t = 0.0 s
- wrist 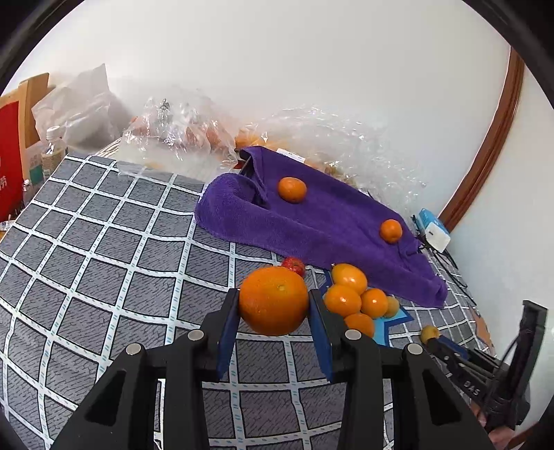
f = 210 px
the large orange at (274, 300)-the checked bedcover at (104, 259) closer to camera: large orange
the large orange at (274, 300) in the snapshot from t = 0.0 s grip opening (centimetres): 3.6
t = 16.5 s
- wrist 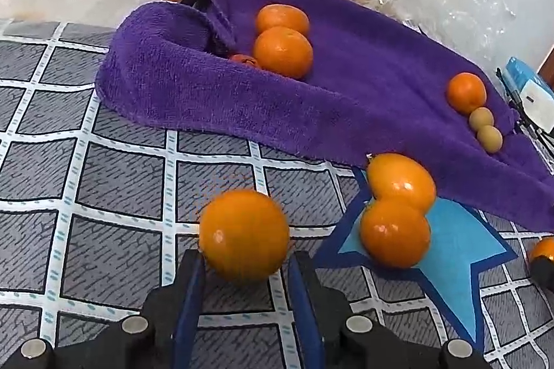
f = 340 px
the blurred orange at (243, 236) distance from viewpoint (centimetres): 11.1
